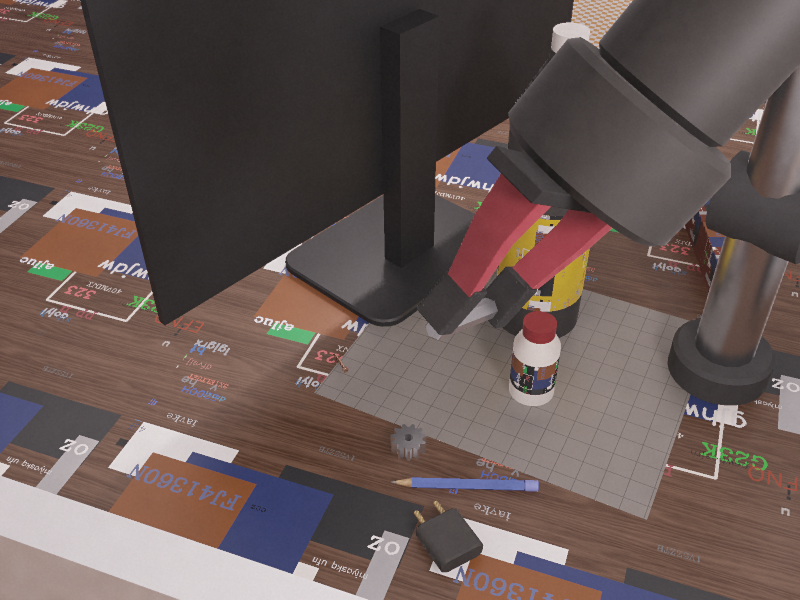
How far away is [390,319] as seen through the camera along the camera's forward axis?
90.4cm

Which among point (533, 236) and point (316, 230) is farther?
point (316, 230)

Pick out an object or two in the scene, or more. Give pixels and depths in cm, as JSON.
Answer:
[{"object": "bottle", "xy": [535, 360], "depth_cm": 78.6}, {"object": "plug", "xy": [448, 538], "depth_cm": 69.5}]

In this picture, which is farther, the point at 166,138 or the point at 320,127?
the point at 320,127

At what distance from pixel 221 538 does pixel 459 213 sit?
495 millimetres

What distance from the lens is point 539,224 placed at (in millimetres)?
801

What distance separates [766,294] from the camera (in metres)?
0.76

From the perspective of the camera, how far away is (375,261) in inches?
38.47

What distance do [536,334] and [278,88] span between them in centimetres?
30.9

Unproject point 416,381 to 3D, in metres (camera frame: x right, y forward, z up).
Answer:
(0.016, 0.850, -0.079)

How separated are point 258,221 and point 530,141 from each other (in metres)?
0.52

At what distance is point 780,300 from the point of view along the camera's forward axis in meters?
0.94

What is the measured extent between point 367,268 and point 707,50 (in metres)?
0.69

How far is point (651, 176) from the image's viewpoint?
299mm

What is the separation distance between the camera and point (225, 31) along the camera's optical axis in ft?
2.23

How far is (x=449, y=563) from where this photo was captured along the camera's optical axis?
0.68 meters

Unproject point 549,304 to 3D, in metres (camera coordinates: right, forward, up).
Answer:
(0.147, 0.860, -0.004)
